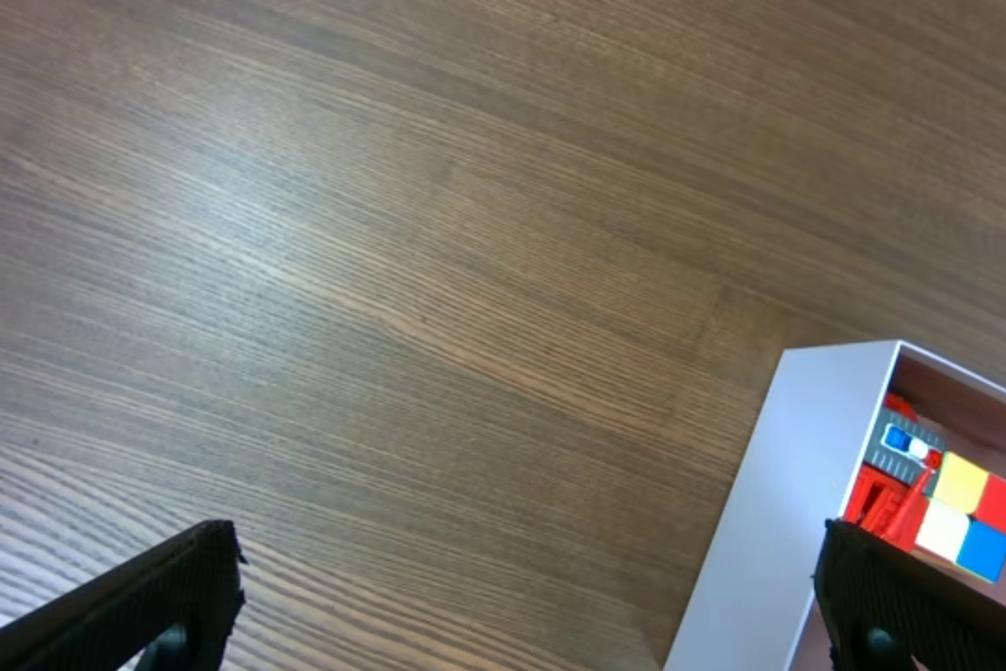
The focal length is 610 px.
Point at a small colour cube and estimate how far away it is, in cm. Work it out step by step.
Pixel: (988, 543)
Edges: (975, 573), (993, 530)
Span in the image = √((993 − 975)² + (573 − 530)²) = 47 px
Real span ≈ 2.4 cm
Depth = focal length × real span ÷ span in the image = 610 × 2.4 ÷ 47 = 31.1 cm
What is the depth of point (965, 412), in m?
0.314
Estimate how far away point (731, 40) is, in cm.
35.6
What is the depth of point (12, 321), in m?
0.294
